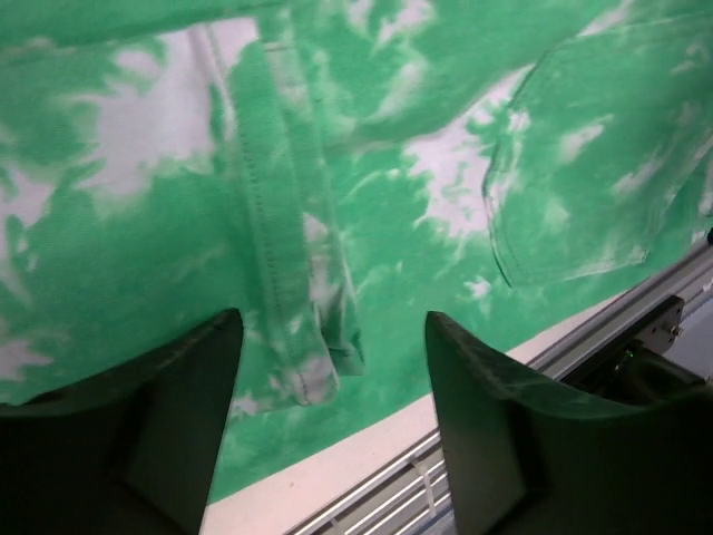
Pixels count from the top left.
What's the camera's distance to the fabric at (x=494, y=164)?
(A) 35.2 cm
(B) 56.0 cm
(C) 22.1 cm
Answer: (C)
Could you tell me how far to the left or right the fabric at (x=494, y=164) is from the fingers?
(A) right by 7.9 cm
(B) left by 7.9 cm
Answer: (A)
